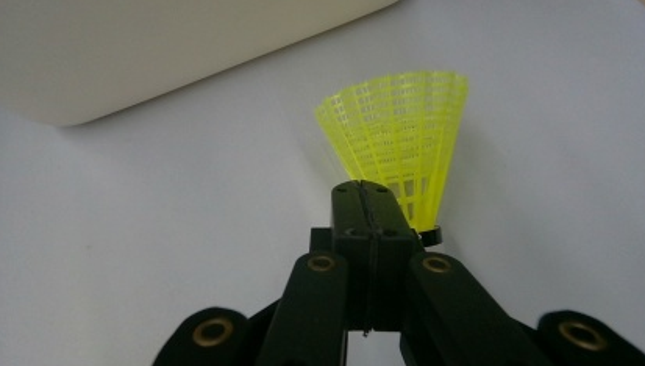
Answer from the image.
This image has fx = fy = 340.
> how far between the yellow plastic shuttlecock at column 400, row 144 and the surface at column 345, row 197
1.5 inches
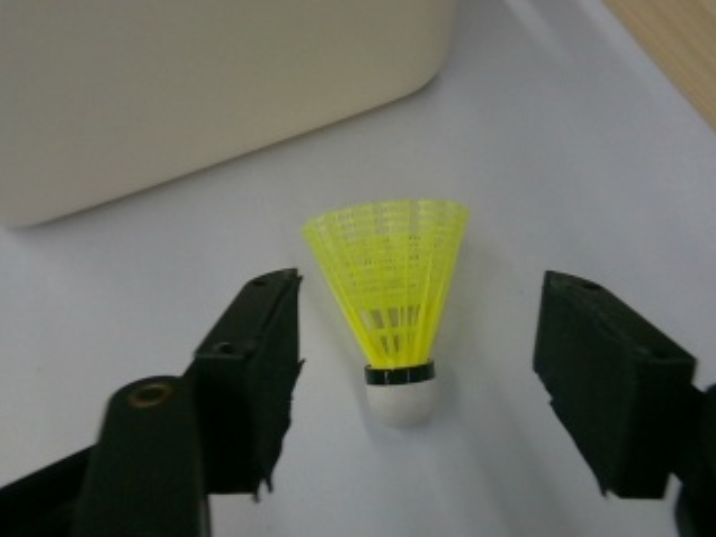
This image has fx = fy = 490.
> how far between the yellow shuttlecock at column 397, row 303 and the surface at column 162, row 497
5.1 inches
